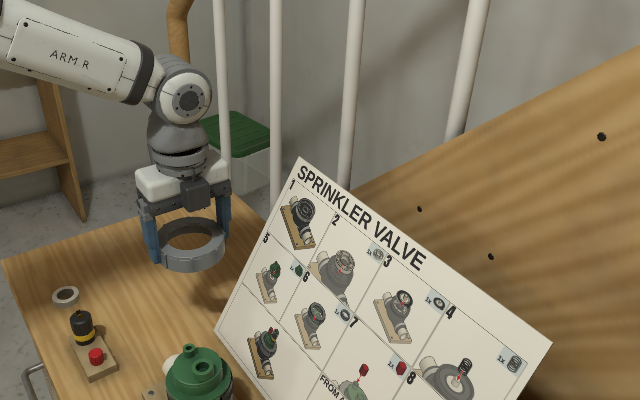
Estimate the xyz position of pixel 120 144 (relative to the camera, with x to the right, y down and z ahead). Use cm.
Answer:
(-94.9, -26.4, 275.4)

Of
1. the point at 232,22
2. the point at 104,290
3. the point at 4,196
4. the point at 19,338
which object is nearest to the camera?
the point at 104,290

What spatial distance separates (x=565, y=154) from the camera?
0.617 metres

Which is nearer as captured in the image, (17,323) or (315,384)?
(315,384)

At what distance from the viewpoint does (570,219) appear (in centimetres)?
63.6

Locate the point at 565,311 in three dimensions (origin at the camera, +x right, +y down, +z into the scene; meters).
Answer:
(0.288, 0.131, 0.679)

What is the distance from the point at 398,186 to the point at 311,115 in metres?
1.810

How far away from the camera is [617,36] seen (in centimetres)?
142.4

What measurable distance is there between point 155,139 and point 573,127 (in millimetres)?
466

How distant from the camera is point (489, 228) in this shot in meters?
0.737

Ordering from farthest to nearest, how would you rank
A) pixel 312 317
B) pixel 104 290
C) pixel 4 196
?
pixel 4 196 > pixel 104 290 > pixel 312 317

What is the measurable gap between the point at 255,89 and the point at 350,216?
234.2 cm

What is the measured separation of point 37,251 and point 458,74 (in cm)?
78.4

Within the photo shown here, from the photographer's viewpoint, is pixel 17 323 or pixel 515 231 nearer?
pixel 515 231

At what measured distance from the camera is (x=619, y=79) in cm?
54.7

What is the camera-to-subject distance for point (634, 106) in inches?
21.39

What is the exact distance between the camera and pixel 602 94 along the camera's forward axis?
22.23 inches

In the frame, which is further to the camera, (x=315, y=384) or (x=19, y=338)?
(x=19, y=338)

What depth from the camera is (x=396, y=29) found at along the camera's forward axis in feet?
6.656

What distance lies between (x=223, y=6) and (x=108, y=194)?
68.56 inches

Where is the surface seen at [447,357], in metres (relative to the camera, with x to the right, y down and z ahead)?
(0.135, 0.166, 0.611)

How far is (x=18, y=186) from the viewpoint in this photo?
8.377 ft

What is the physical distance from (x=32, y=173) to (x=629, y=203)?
2.543 meters
